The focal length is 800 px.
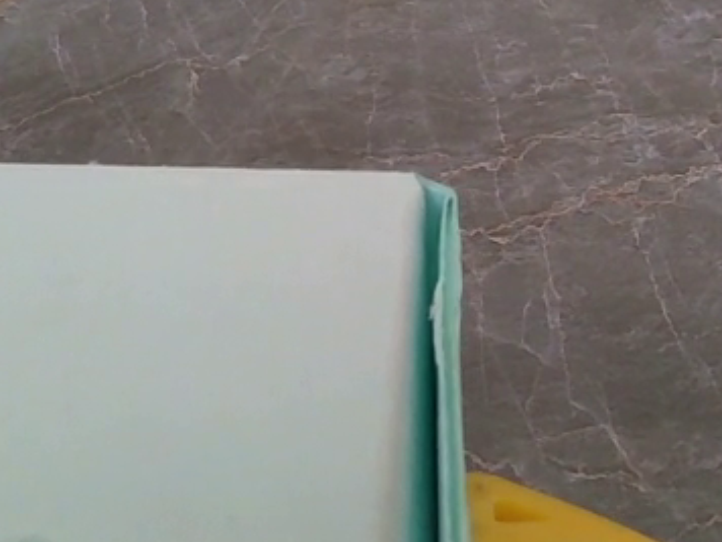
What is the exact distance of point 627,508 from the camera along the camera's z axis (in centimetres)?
15.5

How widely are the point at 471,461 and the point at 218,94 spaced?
112 mm

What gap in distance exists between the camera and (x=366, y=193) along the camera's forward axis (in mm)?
74

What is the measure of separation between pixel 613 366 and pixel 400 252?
0.111 meters

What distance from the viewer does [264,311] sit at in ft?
0.219

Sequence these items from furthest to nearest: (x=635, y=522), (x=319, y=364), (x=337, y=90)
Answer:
(x=337, y=90), (x=635, y=522), (x=319, y=364)

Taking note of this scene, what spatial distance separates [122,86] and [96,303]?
15.6 cm

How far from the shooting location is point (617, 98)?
19.2 cm

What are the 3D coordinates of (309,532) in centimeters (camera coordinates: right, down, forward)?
(-0.3, 1.8, 5.6)

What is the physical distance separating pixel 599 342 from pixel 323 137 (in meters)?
0.083

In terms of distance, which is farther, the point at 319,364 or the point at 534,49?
the point at 534,49

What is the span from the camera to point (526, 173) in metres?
0.187

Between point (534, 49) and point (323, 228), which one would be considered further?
point (534, 49)

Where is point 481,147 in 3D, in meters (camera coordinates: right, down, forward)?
(0.030, -0.030, 0.191)

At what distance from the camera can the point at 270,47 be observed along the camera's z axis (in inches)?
8.27

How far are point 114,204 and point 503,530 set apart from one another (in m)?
0.048

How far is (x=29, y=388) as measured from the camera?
65mm

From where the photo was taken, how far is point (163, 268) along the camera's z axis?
70 mm

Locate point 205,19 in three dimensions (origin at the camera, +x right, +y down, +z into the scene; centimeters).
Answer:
(-4.2, -6.9, 21.6)

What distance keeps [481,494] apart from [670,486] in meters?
0.088

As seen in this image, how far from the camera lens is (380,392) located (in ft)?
0.201

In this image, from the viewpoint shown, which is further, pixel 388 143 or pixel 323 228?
pixel 388 143

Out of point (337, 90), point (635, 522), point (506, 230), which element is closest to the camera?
point (635, 522)
